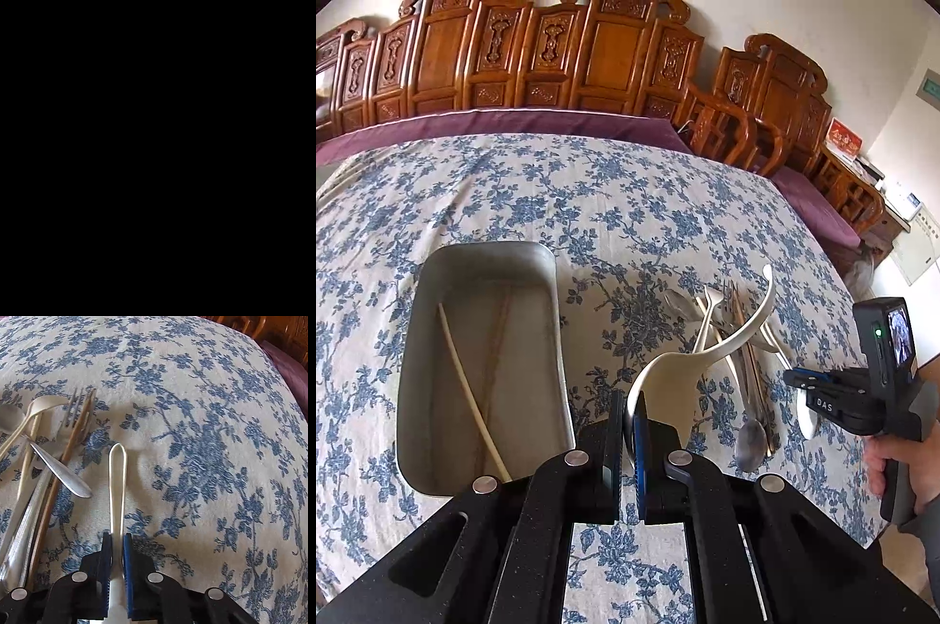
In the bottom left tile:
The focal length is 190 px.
is pixel 197,566 more distant from the lens than pixel 66,383
[A] No
[B] Yes
-> [A]
Give the depth of the white spoon @ 118,484 relative to the camera.
[A] 2.6 inches
[B] 5.4 inches
-> [B]
Give me the range from the camera to pixel 68,472.
[A] 6.7 inches
[B] 4.8 inches
-> [B]
For this image, determine the depth of pixel 252,583.
[A] 19.6 inches
[B] 5.0 inches
[C] 12.4 inches
[D] 7.9 inches
-> [B]
How far would I have to move to get from the white spoon @ 118,484 to pixel 68,472 in a straight line?
[A] 1.4 inches
[B] 0.9 inches
-> [A]
